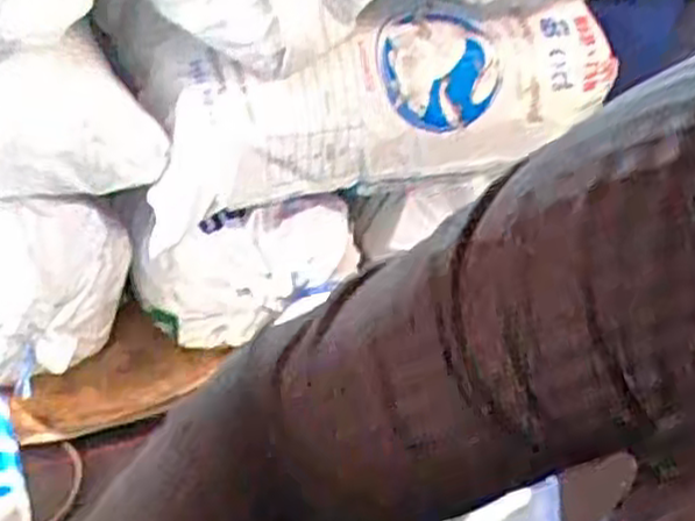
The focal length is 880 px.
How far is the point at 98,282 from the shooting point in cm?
144.6

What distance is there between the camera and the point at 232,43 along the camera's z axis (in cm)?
123.7

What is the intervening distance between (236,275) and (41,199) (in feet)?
1.07

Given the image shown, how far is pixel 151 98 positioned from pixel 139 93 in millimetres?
25

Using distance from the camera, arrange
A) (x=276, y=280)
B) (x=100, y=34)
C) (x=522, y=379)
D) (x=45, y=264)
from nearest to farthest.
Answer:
(x=522, y=379), (x=100, y=34), (x=45, y=264), (x=276, y=280)

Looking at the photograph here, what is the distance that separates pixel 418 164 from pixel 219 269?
39.6 cm

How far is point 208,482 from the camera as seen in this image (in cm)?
33.4

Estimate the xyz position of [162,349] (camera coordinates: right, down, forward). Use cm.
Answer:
(-32.2, 15.4, 152.7)

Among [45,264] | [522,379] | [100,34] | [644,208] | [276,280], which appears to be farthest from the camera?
[276,280]

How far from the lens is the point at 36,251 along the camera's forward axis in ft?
4.45

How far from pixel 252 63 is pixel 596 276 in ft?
3.63

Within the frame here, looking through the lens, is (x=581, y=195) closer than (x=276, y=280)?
Yes

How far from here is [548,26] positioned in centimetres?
150.1

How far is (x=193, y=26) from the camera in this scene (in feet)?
4.01

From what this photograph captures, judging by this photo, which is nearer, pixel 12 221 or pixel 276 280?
pixel 12 221

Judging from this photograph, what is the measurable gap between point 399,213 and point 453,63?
0.957 ft

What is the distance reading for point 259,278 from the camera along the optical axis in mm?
1481

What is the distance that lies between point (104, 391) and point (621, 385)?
4.268 ft

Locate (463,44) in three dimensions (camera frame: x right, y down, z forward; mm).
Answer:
(196, -365, 1478)

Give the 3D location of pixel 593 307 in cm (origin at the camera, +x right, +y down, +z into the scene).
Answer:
(6.6, 1.3, 23.9)

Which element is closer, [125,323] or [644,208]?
[644,208]

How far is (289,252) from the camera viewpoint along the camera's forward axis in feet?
4.94

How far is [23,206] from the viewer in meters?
1.32
